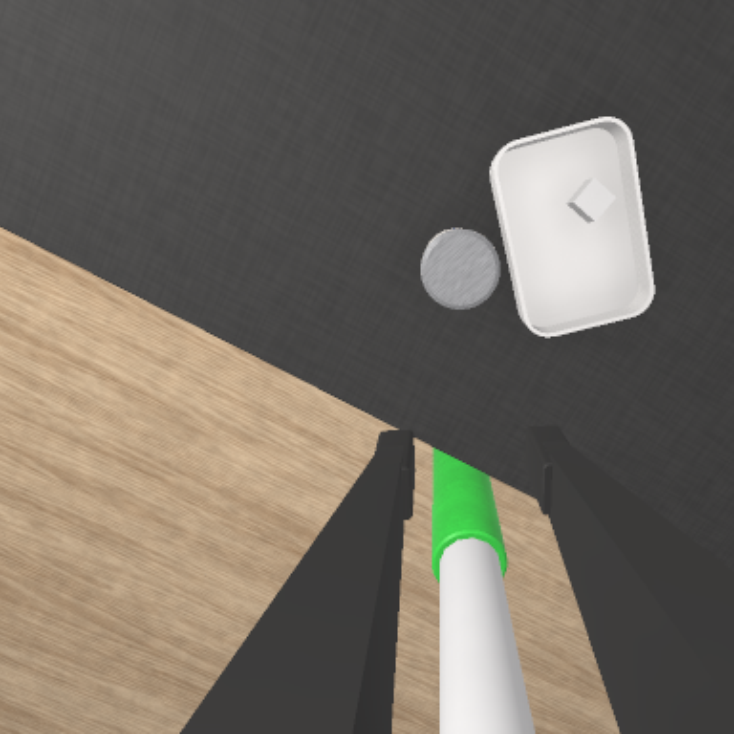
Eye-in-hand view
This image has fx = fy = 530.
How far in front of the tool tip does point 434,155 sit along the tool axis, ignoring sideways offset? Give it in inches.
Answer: 16.3
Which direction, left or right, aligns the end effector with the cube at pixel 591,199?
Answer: right
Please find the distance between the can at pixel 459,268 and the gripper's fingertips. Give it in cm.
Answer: 29.4
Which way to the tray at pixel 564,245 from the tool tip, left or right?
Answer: right
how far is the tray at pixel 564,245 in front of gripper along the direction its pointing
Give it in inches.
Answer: 16.1
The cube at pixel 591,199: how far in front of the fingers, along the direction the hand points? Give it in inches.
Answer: 15.0
